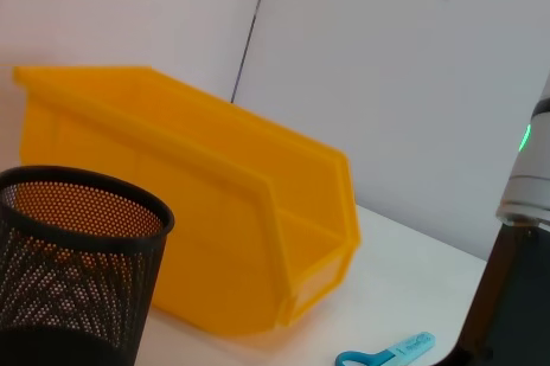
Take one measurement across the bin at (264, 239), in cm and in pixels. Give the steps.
True size ≈ 23.6 cm
Edges: (24, 131), (345, 273)
Size in the image = √((345 − 24)² + (273 − 131)²) = 351 px
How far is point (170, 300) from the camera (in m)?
0.48
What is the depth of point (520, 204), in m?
0.24
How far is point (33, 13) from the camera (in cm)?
52.7
